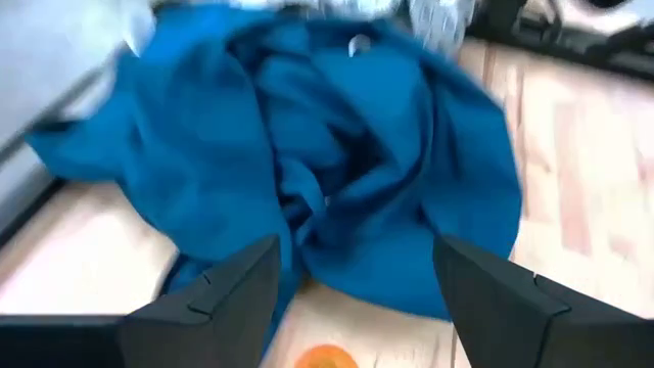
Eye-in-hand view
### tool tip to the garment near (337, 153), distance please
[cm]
15.0 cm from the fingertips.

